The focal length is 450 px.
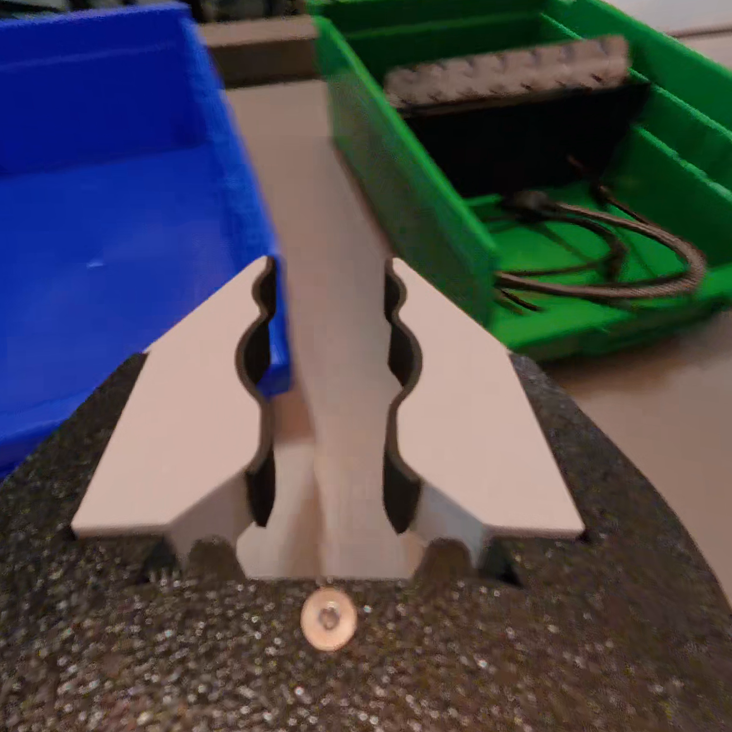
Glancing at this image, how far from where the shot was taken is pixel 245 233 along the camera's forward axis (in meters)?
0.217

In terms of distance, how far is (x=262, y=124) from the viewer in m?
0.387

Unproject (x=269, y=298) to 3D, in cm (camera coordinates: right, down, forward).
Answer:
(-2.8, -2.0, 12.4)

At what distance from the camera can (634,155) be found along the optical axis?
32.6 cm

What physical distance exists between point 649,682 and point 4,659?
2.70 inches

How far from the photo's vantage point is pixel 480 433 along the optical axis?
0.266 feet

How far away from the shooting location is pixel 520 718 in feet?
0.161

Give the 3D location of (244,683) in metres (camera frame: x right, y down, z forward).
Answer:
(-0.013, 0.031, 0.049)

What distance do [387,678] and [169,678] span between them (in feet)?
0.072

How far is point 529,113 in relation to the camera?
28.2 centimetres

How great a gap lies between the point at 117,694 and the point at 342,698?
2.2cm

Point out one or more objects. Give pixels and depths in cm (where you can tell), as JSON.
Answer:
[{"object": "blue bin", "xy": [28, 238], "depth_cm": 29.5}, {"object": "hub", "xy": [507, 70], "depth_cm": 31.6}, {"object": "cables", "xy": [613, 259]}]

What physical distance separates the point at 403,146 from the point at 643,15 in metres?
0.599

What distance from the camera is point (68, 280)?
0.278m

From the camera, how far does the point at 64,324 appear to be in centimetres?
26.0
